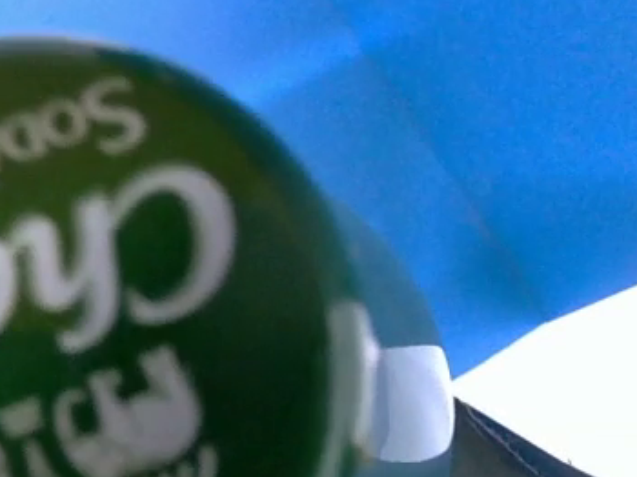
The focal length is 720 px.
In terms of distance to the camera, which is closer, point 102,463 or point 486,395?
point 102,463

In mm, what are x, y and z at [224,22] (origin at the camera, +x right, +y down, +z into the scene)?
(-24, -55, 187)

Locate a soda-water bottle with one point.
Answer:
[10,372]

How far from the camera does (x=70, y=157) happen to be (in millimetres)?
53

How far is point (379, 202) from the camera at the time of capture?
18.2 cm

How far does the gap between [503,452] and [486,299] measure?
75mm

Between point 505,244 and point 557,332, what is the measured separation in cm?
3.1

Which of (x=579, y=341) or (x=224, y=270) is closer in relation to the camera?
(x=224, y=270)

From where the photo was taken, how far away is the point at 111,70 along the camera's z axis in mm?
55

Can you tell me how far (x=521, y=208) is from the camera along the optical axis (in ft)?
0.57

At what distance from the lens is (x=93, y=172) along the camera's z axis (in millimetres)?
53

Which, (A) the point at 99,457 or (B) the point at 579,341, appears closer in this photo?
(A) the point at 99,457

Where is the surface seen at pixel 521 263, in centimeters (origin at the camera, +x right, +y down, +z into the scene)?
(5.0, 0.6, 18.1)

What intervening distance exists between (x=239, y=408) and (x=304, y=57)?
0.15 metres

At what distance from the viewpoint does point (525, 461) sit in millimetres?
100

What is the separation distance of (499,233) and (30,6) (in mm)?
135

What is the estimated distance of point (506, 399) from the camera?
0.19 m

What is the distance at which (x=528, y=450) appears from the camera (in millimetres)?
104
